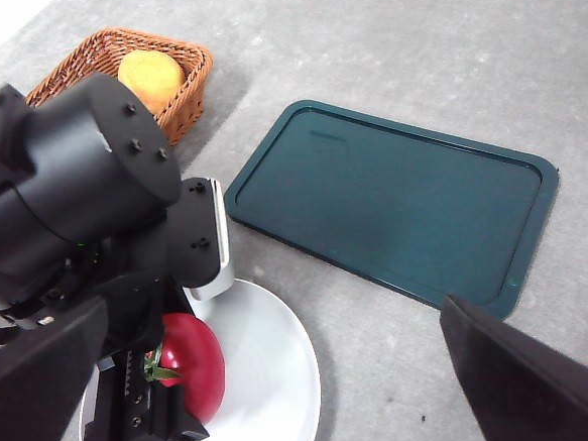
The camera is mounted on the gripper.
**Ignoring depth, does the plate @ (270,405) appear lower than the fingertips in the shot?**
yep

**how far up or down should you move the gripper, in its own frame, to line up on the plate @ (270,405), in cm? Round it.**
19 cm down

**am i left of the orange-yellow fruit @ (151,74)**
nope

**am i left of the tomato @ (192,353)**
nope

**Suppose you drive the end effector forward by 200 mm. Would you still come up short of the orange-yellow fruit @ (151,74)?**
yep

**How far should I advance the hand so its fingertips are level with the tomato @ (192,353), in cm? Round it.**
~12 cm

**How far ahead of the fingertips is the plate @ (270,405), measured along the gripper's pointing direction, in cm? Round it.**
~15 cm

